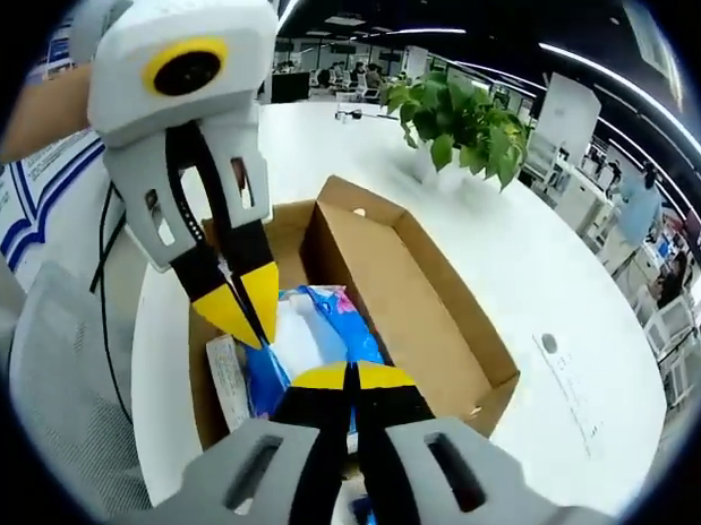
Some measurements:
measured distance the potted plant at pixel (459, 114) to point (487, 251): 0.282 m.
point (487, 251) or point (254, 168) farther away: Point (487, 251).
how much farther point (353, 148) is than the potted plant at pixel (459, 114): 0.316 m.
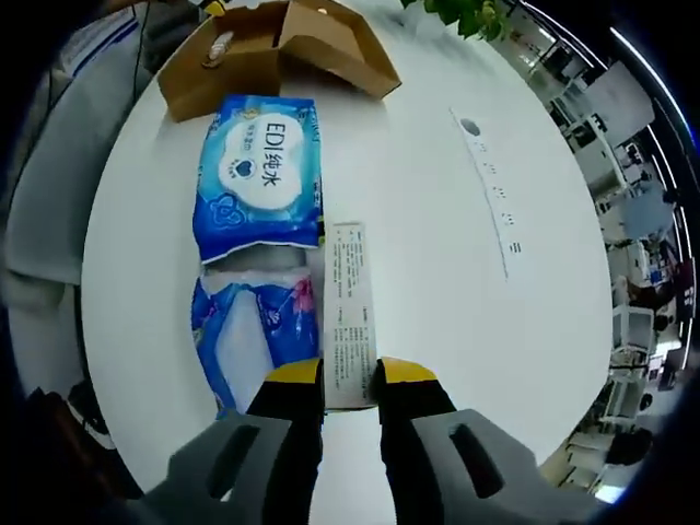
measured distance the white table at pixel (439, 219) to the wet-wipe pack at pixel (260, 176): 0.189 m.
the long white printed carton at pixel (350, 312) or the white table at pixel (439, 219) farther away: The white table.
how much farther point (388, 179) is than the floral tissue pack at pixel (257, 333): 0.107 m.
